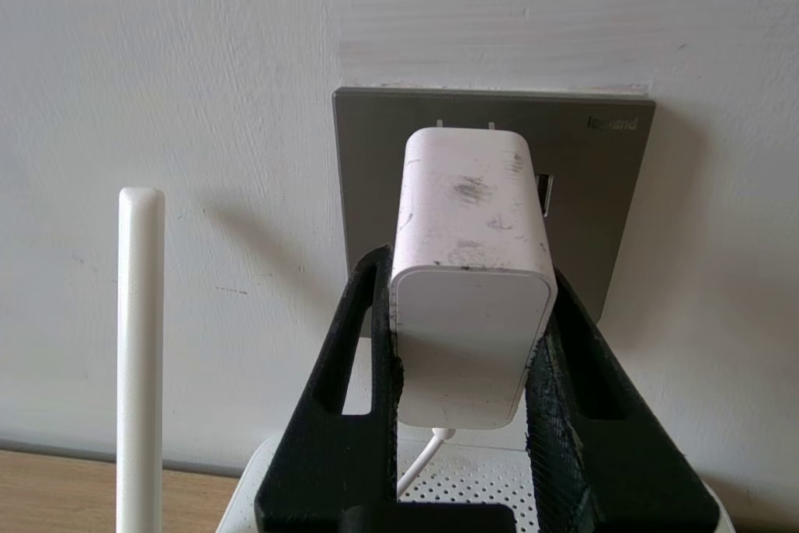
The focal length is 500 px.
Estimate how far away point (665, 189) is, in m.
0.14
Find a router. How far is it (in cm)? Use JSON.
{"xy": [457, 489], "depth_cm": 19.9}
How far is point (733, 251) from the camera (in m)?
0.15
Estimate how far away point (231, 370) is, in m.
0.21
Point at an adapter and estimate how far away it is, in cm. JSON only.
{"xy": [469, 287], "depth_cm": 9.1}
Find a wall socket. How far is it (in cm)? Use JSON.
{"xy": [596, 194], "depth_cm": 13.7}
